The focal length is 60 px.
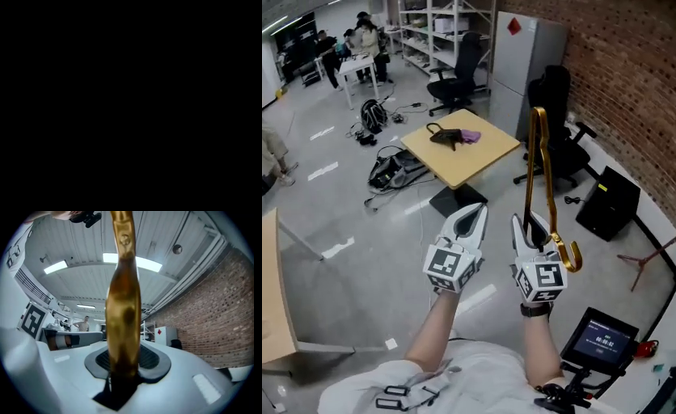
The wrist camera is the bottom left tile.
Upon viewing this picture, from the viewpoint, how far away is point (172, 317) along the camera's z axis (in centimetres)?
186.6

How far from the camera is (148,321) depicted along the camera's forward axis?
3791 mm

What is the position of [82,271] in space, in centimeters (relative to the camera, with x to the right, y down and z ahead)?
(-138.2, -119.8, 132.6)

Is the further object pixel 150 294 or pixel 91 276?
pixel 150 294

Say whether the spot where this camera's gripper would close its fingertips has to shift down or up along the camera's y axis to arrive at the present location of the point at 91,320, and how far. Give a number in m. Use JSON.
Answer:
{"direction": "down", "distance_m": 0.674}

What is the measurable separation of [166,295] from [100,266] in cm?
207.9

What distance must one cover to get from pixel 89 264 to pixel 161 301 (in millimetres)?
2525

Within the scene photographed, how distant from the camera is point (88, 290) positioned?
2.150m

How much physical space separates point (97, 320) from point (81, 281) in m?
3.213

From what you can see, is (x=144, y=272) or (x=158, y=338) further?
(x=158, y=338)

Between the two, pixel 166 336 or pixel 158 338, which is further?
pixel 158 338

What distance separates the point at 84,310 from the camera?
3812mm

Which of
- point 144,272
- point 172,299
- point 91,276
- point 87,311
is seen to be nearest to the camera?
point 144,272

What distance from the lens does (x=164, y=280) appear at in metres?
1.624

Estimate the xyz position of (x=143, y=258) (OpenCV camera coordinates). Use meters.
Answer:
(0.275, -0.944, 0.849)

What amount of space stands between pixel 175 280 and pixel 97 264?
2.075 meters

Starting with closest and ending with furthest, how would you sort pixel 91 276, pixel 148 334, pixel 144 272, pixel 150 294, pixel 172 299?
pixel 144 272, pixel 91 276, pixel 172 299, pixel 150 294, pixel 148 334

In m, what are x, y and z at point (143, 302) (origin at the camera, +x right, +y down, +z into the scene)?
(0.798, -0.437, 2.960)

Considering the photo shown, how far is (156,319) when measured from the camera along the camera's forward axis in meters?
2.845

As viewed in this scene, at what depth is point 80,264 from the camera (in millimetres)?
1090

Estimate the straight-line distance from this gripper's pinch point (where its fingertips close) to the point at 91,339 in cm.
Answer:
7.6

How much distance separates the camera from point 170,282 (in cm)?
163.7

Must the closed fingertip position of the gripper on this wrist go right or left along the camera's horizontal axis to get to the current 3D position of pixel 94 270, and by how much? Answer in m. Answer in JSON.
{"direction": "left", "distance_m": 0.966}

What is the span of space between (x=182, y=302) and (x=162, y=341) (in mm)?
1343

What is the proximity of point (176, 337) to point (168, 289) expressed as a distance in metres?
1.712

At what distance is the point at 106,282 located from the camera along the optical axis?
6.081 ft

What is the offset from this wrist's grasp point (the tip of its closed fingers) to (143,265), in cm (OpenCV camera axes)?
(29.8, -93.2, 87.9)
